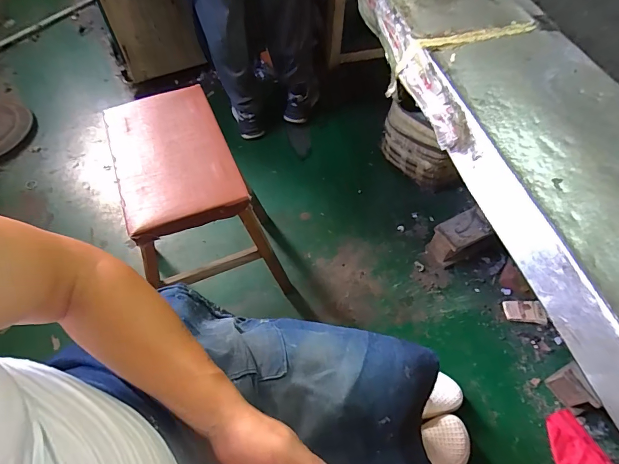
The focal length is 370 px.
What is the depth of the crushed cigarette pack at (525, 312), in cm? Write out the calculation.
Edge pixels: (503, 312), (546, 313)
Actual span ≈ 12.1 cm
Span in pixels = √((546 − 503)² + (313 − 312)²) = 43 px
Depth = focal length × actual span / span in pixels = 370 × 12.1 / 43 = 104.1 cm
